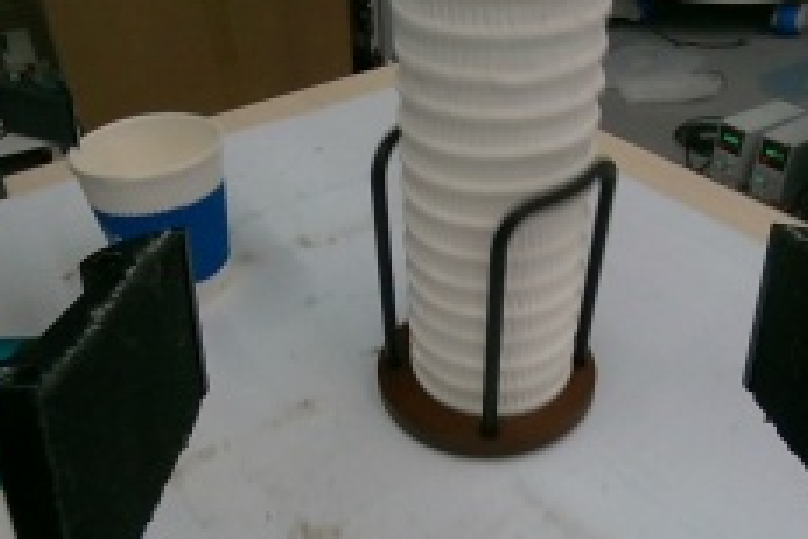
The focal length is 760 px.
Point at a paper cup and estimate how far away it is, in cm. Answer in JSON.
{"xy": [176, 201], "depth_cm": 38.8}
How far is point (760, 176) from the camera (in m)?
1.718
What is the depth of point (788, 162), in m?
1.640
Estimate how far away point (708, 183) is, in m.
0.547
